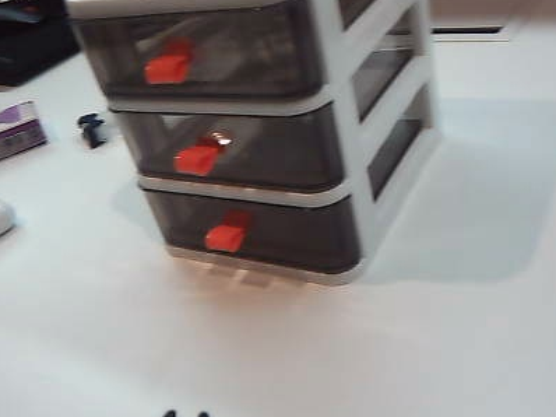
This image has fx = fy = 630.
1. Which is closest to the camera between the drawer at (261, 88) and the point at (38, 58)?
The drawer at (261, 88)
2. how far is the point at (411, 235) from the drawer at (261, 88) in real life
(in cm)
13.0 centimeters
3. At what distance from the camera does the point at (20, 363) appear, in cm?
33.0 centimeters
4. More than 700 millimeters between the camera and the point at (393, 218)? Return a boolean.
False
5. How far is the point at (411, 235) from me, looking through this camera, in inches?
13.9 inches
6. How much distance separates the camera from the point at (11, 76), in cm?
72.0 centimeters
